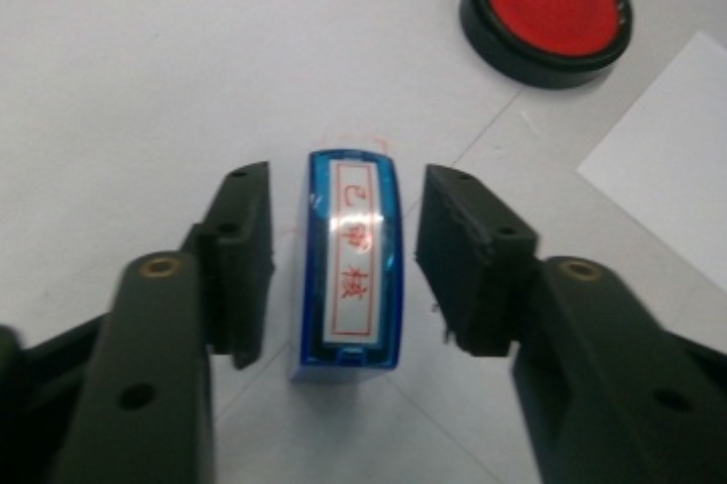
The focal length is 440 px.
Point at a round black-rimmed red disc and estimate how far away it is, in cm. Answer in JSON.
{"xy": [554, 43], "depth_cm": 16.9}
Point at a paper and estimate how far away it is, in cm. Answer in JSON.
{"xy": [665, 164], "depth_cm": 16.9}
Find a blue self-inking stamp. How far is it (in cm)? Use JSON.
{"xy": [344, 345], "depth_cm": 9.3}
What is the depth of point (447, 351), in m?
0.137
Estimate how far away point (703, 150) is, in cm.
17.3
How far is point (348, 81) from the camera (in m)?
0.168
